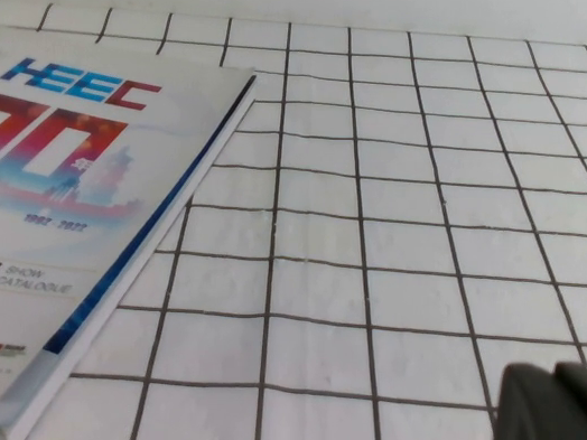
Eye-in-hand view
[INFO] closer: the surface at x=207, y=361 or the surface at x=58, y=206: The surface at x=207, y=361
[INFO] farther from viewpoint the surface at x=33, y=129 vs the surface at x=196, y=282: The surface at x=33, y=129
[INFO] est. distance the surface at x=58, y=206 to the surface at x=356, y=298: 159 mm
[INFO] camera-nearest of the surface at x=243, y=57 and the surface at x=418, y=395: The surface at x=418, y=395
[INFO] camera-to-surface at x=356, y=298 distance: 331 mm
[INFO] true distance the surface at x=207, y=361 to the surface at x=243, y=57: 280 mm
